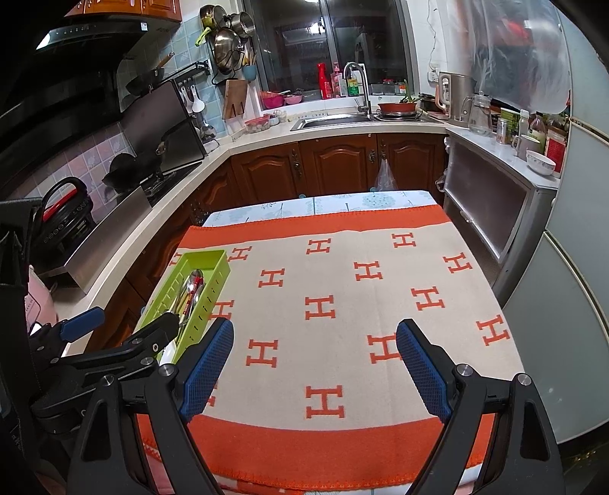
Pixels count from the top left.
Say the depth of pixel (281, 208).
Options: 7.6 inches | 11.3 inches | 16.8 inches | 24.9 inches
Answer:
24.9 inches
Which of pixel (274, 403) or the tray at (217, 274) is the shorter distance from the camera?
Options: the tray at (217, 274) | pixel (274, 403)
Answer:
pixel (274, 403)
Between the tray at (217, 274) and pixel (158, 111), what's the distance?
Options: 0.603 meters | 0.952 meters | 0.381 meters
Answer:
0.952 meters
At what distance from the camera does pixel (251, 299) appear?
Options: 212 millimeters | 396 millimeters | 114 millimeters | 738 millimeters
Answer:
396 millimeters
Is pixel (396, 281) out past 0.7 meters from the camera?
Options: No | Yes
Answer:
No
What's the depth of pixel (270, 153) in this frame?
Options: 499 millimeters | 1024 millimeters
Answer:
1024 millimeters
